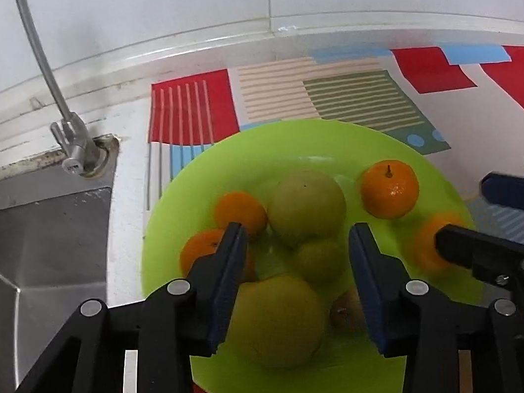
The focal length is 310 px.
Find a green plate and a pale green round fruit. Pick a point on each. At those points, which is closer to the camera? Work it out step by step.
Green plate: at (346, 383), depth ≈ 12.2 cm
Pale green round fruit: at (307, 202), depth ≈ 16.9 cm
Depths: 12.2 < 16.9
Closer to the camera: green plate
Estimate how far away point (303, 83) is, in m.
0.322
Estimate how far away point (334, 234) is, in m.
0.179
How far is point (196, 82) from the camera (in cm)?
31.0
